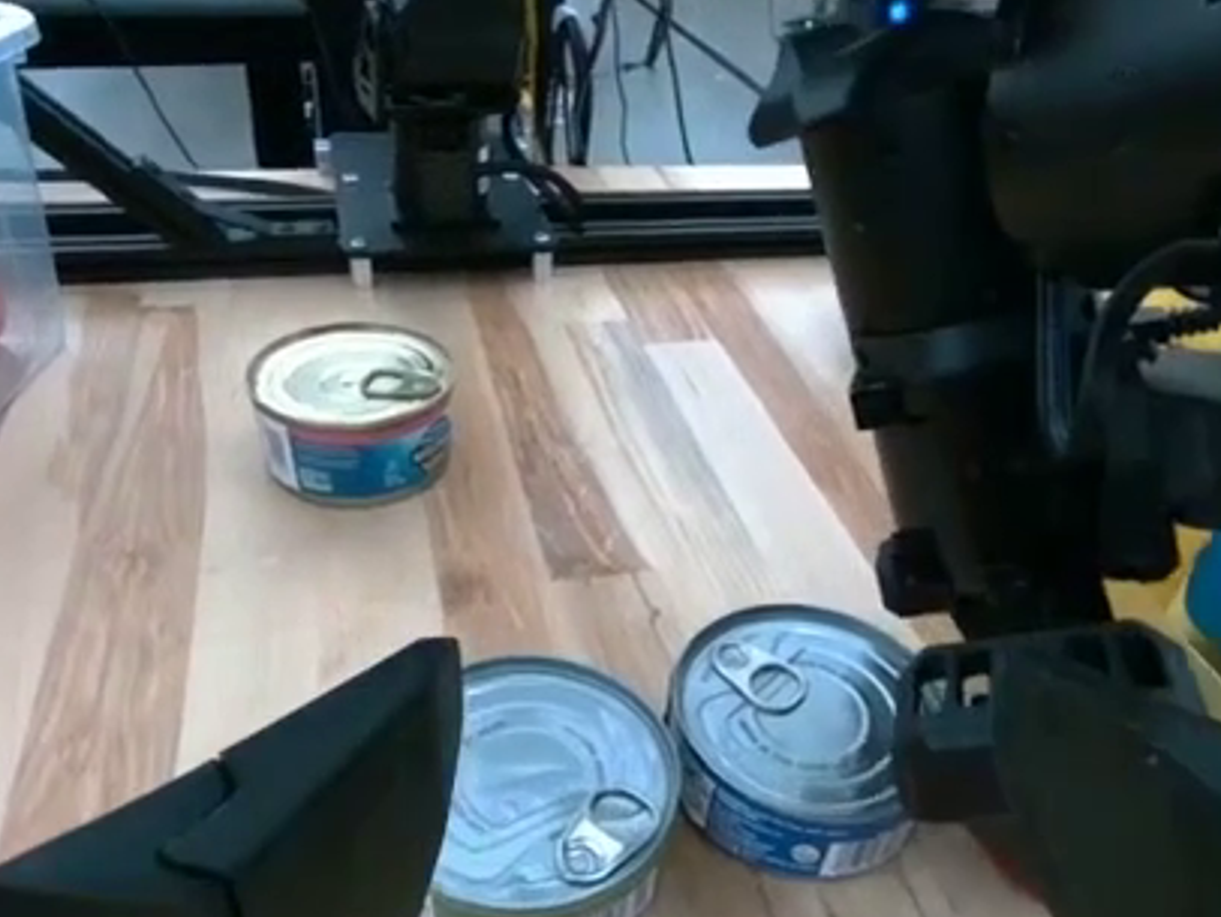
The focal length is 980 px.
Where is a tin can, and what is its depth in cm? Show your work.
Location: (350, 386)
Opposite edges: (258, 432), (450, 394)
Apparent span = sqrt((450 - 258)^2 + (432 - 394)^2) = 196 px
True span ≈ 7.9 cm
Depth = focal length * true span / apparent span = 980 * 7.9 / 196 = 39.5 cm
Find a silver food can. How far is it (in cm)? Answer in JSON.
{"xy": [569, 771], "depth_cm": 27.8}
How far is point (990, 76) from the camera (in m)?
0.180
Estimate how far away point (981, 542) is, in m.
0.228
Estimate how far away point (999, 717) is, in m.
0.105
